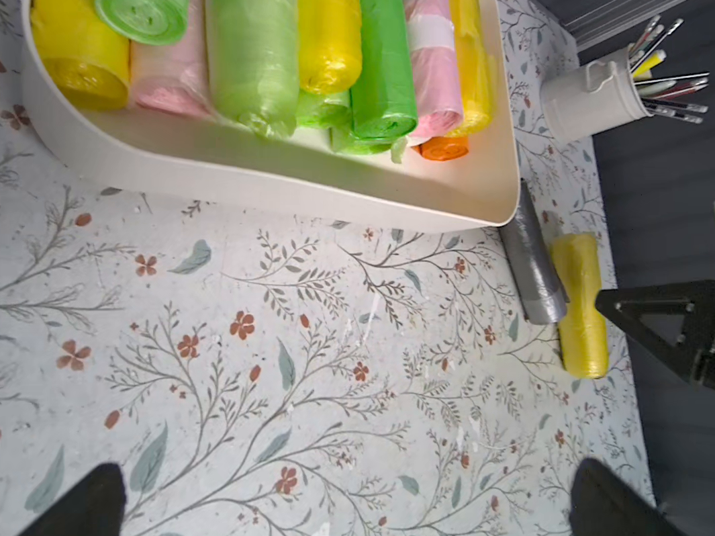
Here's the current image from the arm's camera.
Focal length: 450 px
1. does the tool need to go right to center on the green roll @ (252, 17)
No.
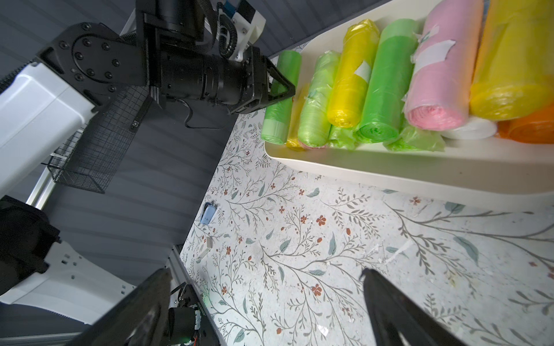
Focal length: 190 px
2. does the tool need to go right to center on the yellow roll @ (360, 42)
Yes.
